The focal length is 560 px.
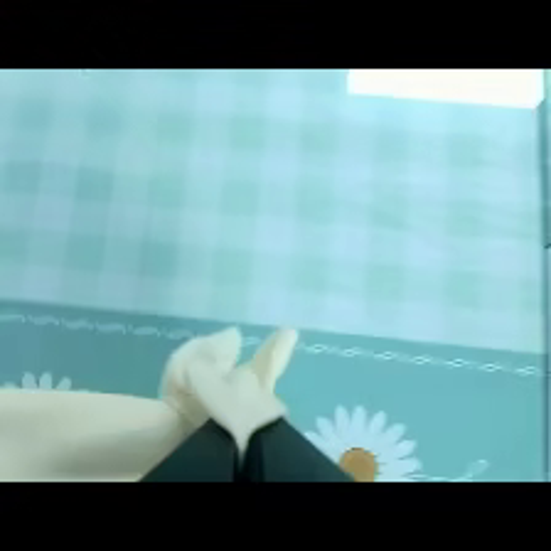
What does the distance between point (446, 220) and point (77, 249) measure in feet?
1.294

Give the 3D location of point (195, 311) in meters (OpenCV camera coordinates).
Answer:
(-0.045, 0.005, 0.585)

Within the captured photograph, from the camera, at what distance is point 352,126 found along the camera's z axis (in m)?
0.623

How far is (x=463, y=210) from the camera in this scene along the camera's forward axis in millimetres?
603

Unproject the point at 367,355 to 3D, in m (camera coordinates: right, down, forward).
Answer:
(0.131, 0.050, 0.573)

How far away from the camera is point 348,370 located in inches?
22.42

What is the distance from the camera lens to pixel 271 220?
0.602 meters

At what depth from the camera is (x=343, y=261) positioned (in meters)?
0.594

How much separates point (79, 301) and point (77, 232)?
75 millimetres

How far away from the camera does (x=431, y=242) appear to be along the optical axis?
0.598 metres

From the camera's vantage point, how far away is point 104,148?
0.624 m

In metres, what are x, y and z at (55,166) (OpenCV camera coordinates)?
(-0.202, -0.154, 0.621)

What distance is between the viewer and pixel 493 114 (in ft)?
2.031

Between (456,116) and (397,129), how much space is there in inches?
2.56

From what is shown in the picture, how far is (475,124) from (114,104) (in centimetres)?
40.1

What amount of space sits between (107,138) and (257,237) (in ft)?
0.666

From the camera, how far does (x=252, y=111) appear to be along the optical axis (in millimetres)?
632

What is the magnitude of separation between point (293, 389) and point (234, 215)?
195 mm
